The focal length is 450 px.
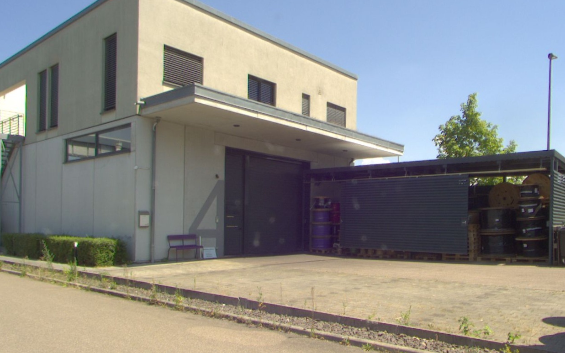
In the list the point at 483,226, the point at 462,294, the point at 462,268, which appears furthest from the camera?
the point at 483,226

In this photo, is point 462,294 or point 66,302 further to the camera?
point 66,302

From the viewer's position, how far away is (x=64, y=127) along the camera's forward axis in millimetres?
19575

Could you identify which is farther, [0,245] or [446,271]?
[0,245]

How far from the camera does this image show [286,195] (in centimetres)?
2077

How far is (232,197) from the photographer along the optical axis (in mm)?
18542

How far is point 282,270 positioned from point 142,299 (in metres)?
4.81

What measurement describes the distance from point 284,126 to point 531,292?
393 inches

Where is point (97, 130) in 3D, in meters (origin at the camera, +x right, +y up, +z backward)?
(-6.80, 1.59, -17.49)

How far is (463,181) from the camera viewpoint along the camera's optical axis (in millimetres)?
15554

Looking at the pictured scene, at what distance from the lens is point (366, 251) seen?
62.0 ft

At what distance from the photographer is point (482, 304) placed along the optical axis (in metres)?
7.50

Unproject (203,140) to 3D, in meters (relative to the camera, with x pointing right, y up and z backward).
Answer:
(-2.91, 1.24, -17.18)

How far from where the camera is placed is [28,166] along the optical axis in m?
22.3

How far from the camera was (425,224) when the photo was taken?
16.5 meters

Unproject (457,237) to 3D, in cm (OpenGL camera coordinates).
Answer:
(628, -209, -1549)

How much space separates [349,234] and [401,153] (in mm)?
5536

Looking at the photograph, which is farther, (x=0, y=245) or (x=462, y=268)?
(x=0, y=245)

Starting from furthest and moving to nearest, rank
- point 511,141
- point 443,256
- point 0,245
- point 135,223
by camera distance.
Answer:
1. point 511,141
2. point 0,245
3. point 443,256
4. point 135,223

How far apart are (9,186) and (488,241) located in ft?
75.2

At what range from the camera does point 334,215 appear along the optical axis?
21.5 meters

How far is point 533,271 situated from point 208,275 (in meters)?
9.24

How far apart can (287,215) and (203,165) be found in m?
5.19
